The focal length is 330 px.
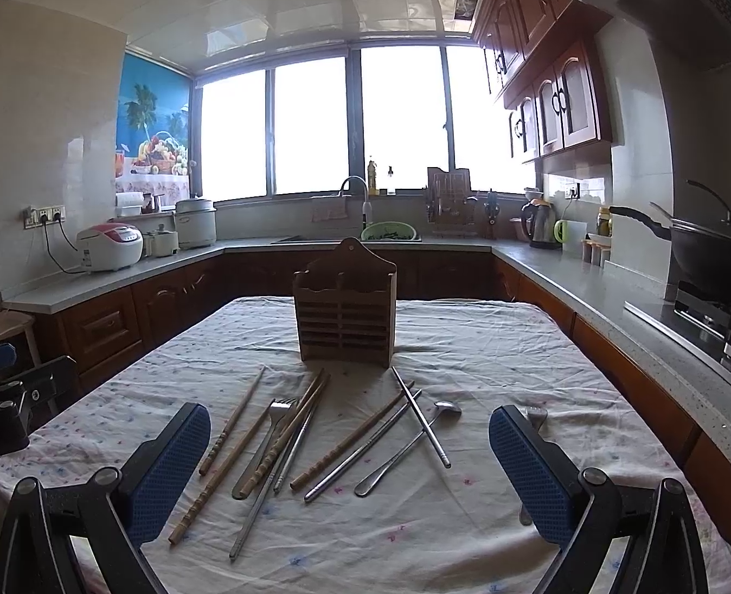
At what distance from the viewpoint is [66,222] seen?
111.6 cm

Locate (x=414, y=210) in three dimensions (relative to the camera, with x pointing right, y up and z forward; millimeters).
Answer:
(313, 546, 2058)

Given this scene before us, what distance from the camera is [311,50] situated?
2.022 metres

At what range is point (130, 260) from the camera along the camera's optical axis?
1234 millimetres

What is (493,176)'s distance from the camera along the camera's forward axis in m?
2.112

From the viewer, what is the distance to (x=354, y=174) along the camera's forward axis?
2.260 meters

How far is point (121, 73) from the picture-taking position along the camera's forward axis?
1.252 m

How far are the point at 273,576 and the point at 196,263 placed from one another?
1.589 m

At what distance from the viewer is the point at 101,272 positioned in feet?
3.771

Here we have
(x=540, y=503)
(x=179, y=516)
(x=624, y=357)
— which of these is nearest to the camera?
(x=540, y=503)

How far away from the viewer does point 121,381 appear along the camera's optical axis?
41.5 centimetres

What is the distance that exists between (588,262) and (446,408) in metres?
1.137

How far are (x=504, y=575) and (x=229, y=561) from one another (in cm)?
19.8

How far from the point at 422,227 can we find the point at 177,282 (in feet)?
4.834

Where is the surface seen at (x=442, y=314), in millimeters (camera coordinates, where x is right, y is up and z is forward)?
(168, -37, 713)

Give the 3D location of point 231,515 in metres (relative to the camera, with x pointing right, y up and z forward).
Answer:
(-0.109, -0.181, 0.218)

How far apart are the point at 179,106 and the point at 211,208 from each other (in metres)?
1.125

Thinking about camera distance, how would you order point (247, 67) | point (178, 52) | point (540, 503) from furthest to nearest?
point (247, 67) > point (178, 52) > point (540, 503)

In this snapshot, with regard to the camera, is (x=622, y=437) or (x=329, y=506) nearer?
(x=329, y=506)

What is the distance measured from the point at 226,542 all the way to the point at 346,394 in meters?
0.250

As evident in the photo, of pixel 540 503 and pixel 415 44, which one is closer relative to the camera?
pixel 540 503

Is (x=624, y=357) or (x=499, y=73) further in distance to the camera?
(x=499, y=73)

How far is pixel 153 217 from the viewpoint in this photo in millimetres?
1791
